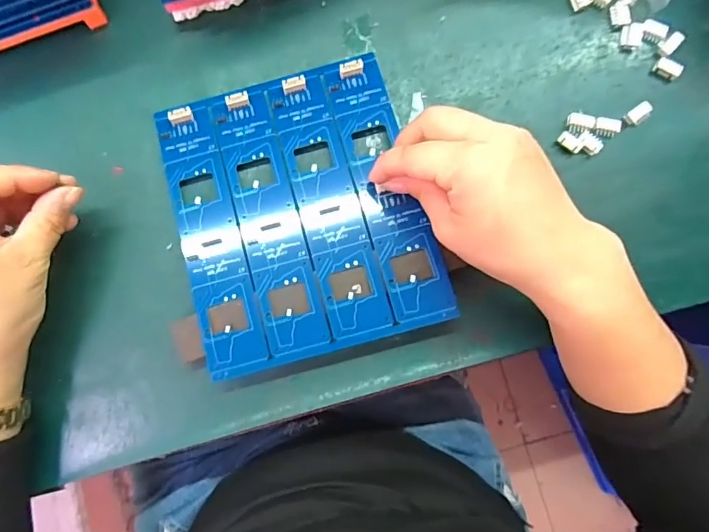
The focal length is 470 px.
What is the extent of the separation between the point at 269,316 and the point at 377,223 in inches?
3.61

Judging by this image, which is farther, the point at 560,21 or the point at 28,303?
the point at 560,21

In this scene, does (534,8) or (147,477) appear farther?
(147,477)

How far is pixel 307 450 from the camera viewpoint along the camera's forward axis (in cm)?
39.2

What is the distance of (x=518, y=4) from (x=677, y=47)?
4.30 inches

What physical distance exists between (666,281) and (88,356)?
1.277 ft

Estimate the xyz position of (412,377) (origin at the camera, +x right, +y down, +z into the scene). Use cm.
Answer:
(3.6, 7.3, 31.4)

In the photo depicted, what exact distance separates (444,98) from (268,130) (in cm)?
12.4

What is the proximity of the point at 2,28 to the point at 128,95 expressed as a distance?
0.09m

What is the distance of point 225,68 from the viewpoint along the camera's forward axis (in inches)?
12.95

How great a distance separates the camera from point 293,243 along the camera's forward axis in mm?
304

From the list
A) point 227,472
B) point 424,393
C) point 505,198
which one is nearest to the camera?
point 505,198

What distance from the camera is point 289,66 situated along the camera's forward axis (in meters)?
0.33

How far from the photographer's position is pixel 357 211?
0.31 metres

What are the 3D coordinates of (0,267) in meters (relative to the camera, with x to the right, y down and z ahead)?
(-0.192, 0.001, 0.233)

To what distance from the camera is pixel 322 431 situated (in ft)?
1.35

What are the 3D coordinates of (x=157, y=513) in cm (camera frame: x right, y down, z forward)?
(-17.5, 22.0, 39.8)

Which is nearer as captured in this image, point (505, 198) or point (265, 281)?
point (505, 198)

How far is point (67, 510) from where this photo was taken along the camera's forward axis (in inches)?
35.13

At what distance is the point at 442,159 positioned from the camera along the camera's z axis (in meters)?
0.25

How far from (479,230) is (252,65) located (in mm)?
201

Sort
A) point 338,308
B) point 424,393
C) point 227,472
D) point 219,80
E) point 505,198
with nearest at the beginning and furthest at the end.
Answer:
point 505,198
point 338,308
point 219,80
point 227,472
point 424,393

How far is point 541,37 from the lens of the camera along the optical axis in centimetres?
34.5
